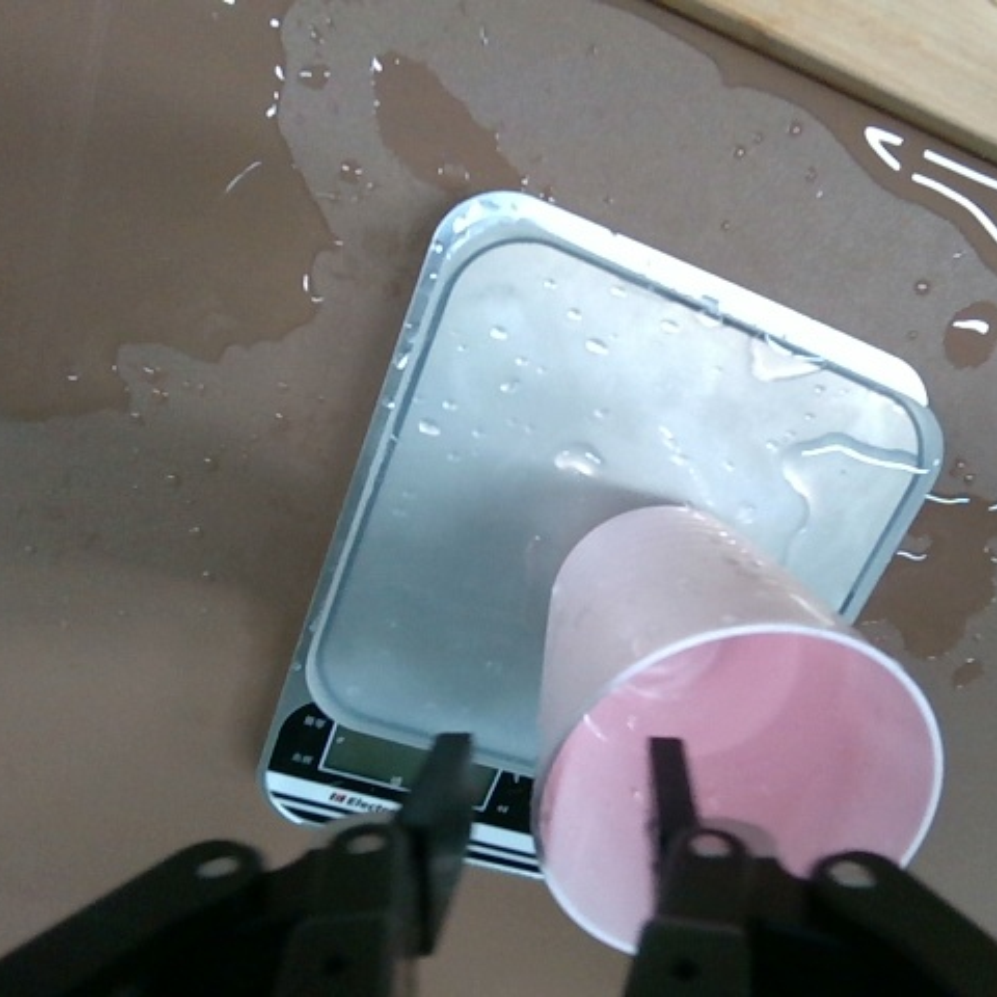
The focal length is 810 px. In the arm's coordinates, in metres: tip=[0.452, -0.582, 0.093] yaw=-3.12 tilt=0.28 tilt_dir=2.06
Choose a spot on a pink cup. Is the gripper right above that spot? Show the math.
Pink cup: at (738, 759)
Spot straight below the gripper: (558, 811)
Error right in the picture ≈ 0.046 m
Error up in the picture ≈ -0.012 m (measured parallel to the ground, though from here the point appears above the landing spot)
Picture right, in the arm's axes = (cos(yaw), sin(yaw)) = (cos(-3.12), sin(-3.12)) = (-1.000, -0.022)
Picture up, in the arm's axes = (-sin(yaw), cos(yaw)) = (0.022, -1.000)
Move = error right × picture right + error up × picture up = 0.046 × (-1.000, -0.022) + (-0.012) × (0.022, -1.000) = (-0.046, 0.011) m
Goal = tip + move = (0.452, -0.582) + (-0.046, 0.011) = (0.406, -0.571) m
Length of the move = √((-0.046)² + 0.011²) = 0.047 m
Lined up (within 0.02 m)? 0.047 ≥ 0.02, so no
